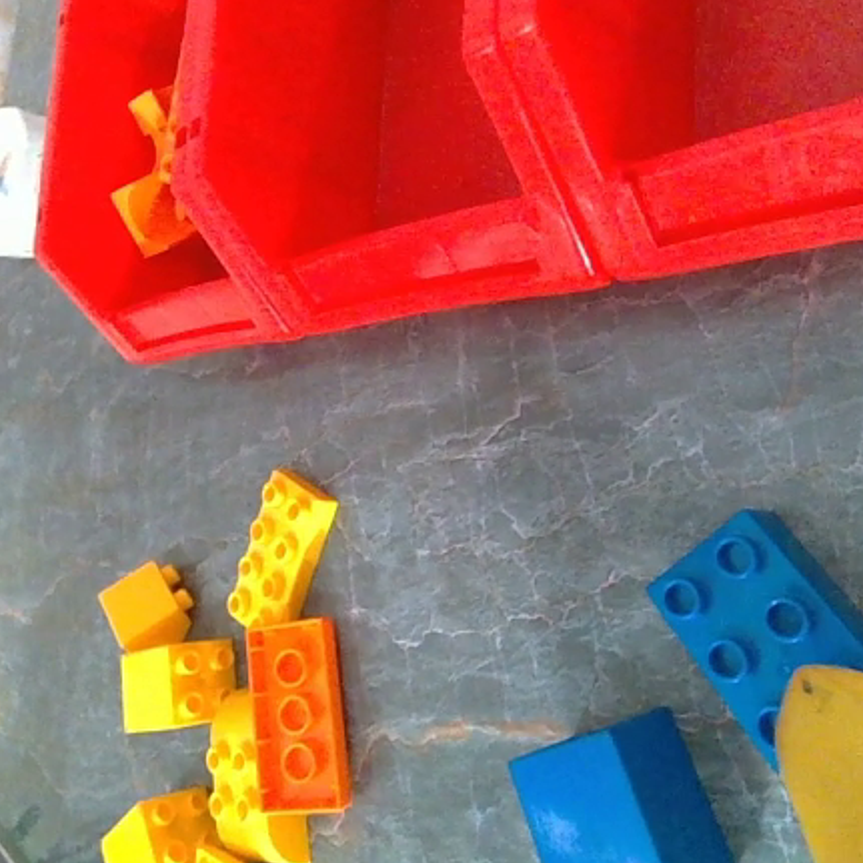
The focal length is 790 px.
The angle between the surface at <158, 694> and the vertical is 88 degrees.
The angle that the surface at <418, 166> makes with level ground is 2 degrees.
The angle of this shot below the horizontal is 49 degrees.
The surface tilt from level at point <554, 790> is 1 degree.
